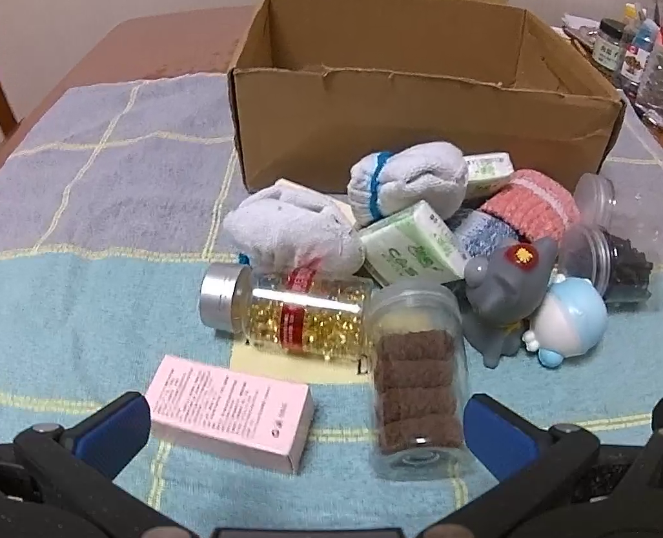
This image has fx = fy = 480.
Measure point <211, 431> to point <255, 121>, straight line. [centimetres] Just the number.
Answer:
21.3
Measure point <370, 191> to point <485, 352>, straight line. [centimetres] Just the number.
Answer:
11.5
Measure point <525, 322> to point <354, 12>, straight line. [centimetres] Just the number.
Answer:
36.7
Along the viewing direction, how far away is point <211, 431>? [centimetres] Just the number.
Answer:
21.1
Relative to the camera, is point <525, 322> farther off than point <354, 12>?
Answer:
No
